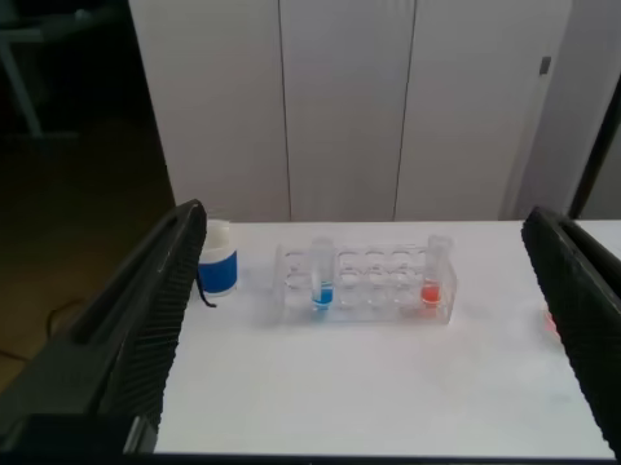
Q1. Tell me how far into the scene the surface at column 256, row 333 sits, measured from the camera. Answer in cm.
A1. In camera coordinates, the surface at column 256, row 333 has a depth of 55.3 cm.

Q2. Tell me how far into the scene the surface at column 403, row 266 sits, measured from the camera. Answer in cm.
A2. In camera coordinates, the surface at column 403, row 266 has a depth of 56.2 cm.

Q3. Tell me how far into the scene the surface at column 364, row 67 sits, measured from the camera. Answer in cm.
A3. In camera coordinates, the surface at column 364, row 67 has a depth of 129.6 cm.

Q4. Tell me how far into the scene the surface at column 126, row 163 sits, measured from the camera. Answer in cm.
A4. In camera coordinates, the surface at column 126, row 163 has a depth of 266.5 cm.

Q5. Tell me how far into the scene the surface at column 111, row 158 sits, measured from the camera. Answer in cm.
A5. In camera coordinates, the surface at column 111, row 158 has a depth of 273.8 cm.

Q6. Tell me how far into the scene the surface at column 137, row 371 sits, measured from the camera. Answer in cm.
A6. In camera coordinates, the surface at column 137, row 371 has a depth of 7.8 cm.

